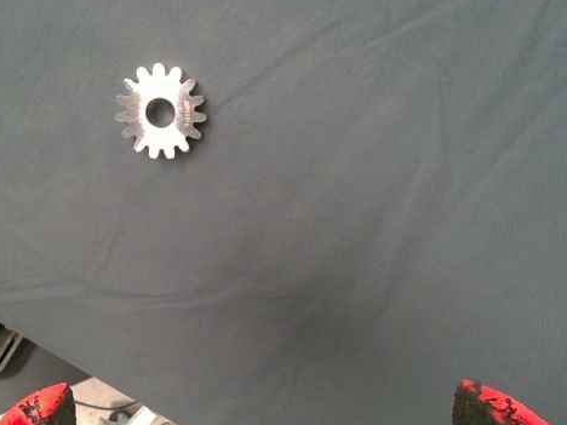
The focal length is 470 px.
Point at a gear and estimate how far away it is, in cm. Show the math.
Location: (154, 86)
Edges: (138, 68), (178, 147)
Span in the image = √((178 − 138)² + (147 − 68)²) = 89 px
Real span ≈ 4.9 cm
Distance = focal length × real span ÷ span in the image = 470 × 4.9 ÷ 89 = 25.9 cm
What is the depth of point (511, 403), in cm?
8.3
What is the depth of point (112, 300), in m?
0.330
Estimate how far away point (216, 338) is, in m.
0.343
